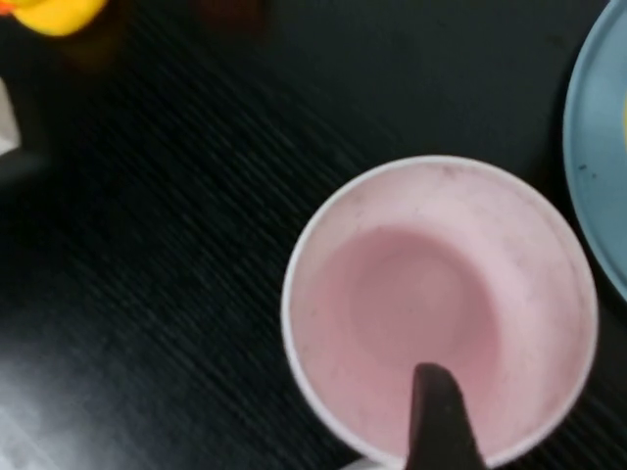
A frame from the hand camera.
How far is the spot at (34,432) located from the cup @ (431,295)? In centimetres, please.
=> From the spot at (34,432) to the cup @ (431,295) it is 18.4cm.
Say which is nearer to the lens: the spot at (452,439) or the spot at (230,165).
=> The nearer to the camera, of the spot at (452,439) and the spot at (230,165), is the spot at (452,439).
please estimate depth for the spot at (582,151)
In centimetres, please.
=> The image puts the spot at (582,151) at a depth of 26.3cm.
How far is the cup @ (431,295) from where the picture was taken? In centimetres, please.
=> The cup @ (431,295) is at a depth of 25.6cm.
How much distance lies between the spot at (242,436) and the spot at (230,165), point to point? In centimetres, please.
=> Measured in 3D, the distance from the spot at (242,436) to the spot at (230,165) is 12.0cm.
